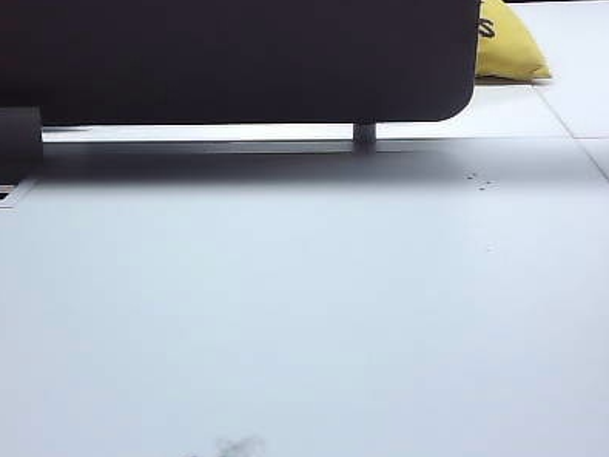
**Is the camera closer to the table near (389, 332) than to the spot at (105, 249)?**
yes

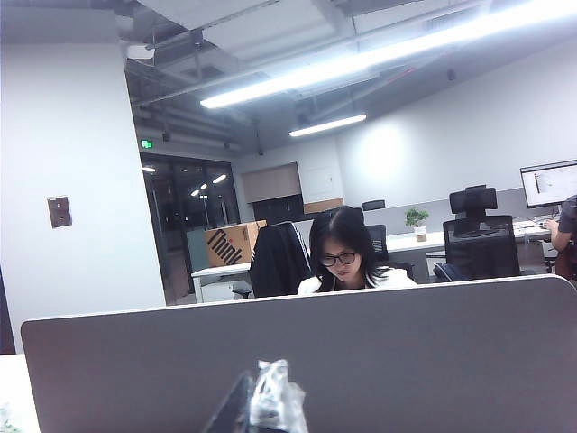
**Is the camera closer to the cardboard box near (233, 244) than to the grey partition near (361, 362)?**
no

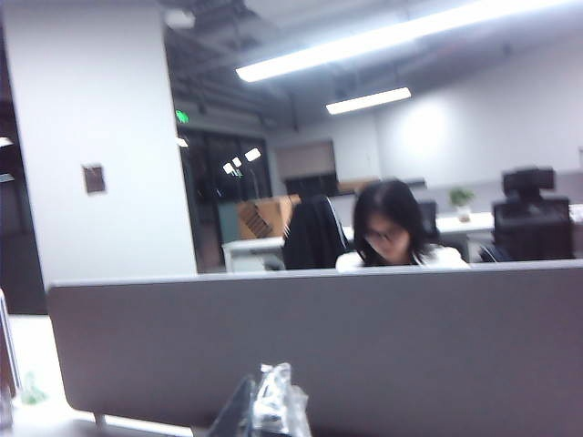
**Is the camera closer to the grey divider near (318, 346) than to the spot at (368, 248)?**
yes

